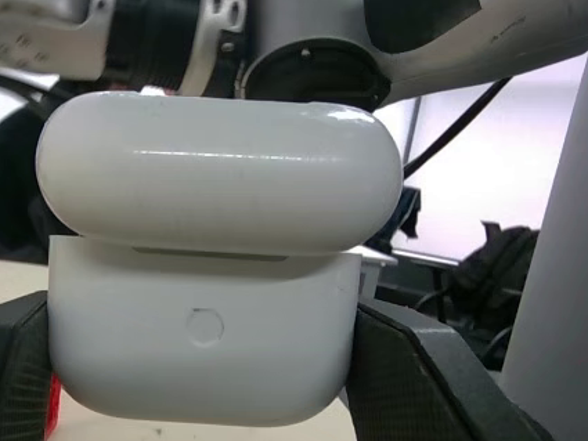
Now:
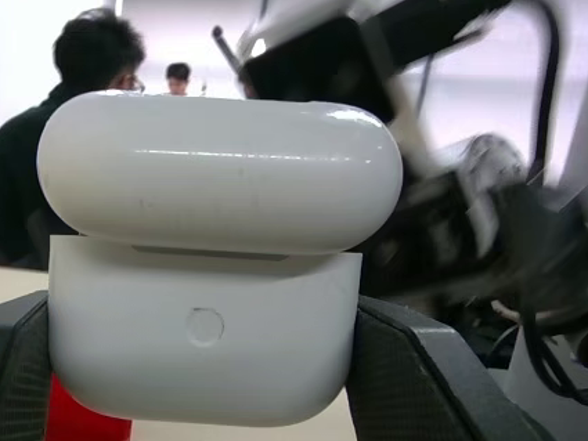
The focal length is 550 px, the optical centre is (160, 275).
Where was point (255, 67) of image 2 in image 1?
moved
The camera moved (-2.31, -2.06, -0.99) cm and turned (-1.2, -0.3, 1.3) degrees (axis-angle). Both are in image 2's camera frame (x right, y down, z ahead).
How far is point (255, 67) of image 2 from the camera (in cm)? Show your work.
Same point in image 1: it moved, so can't triangulate
Depth ~ 17.5 cm
